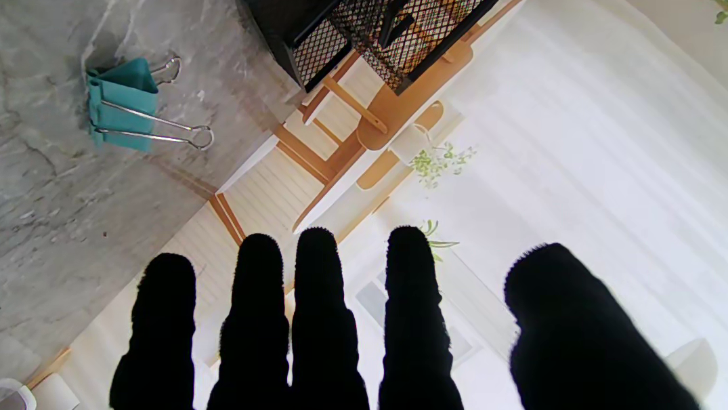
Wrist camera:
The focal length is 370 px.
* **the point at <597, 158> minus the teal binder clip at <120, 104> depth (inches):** 11.5
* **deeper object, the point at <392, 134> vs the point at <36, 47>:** point at <392, 134>
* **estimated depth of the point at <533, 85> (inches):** 18.6
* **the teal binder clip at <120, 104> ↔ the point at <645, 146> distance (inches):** 20.8
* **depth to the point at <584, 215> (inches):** 18.0
